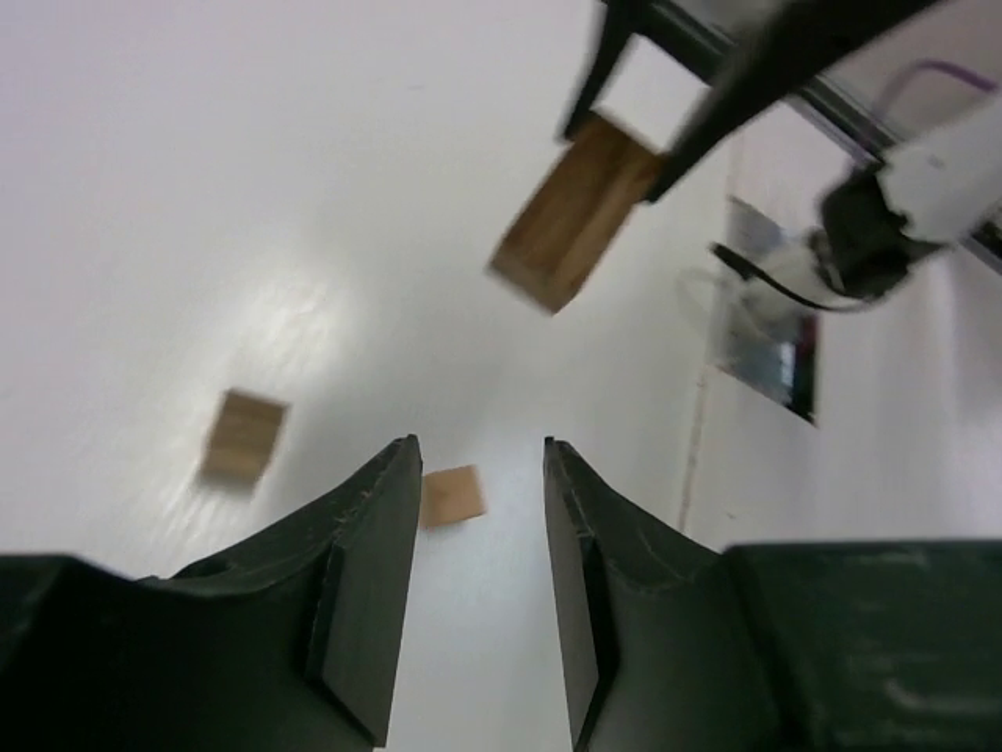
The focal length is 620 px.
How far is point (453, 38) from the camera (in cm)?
51.1
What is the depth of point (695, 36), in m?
0.658
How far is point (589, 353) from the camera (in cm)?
47.0
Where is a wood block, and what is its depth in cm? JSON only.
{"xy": [565, 227], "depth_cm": 19.4}
